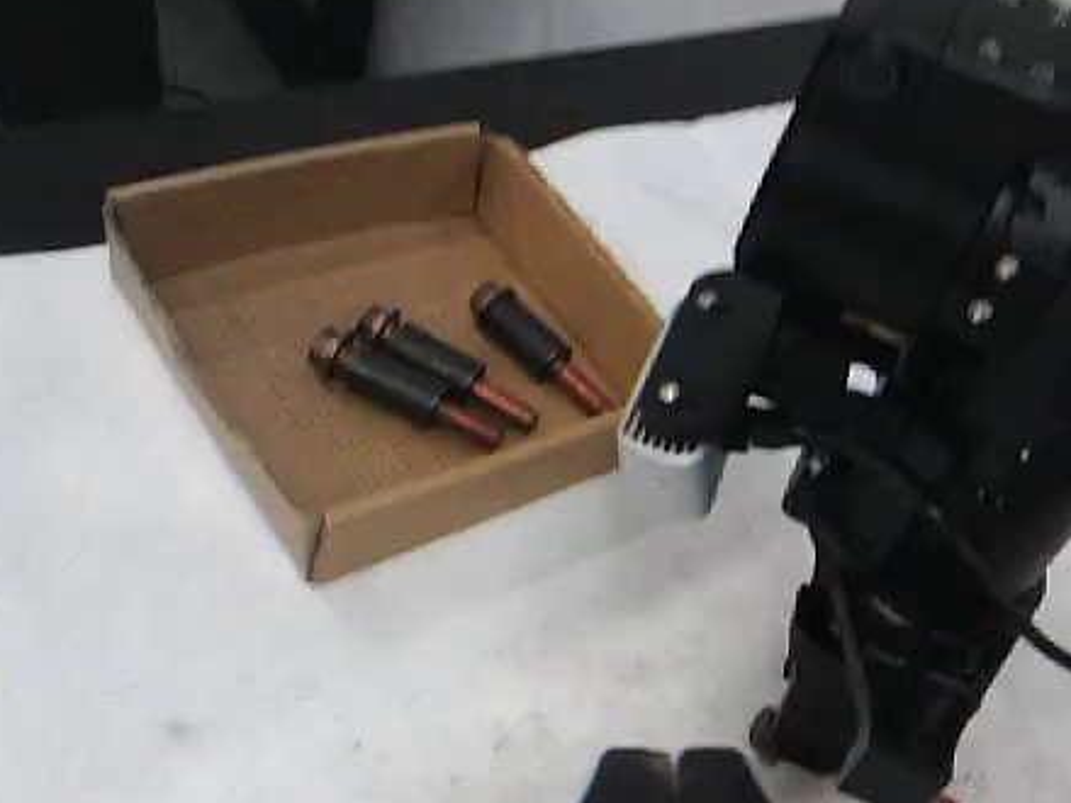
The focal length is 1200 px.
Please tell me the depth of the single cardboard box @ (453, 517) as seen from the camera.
40.6cm.
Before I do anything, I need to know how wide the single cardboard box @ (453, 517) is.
Close to 16.7cm.
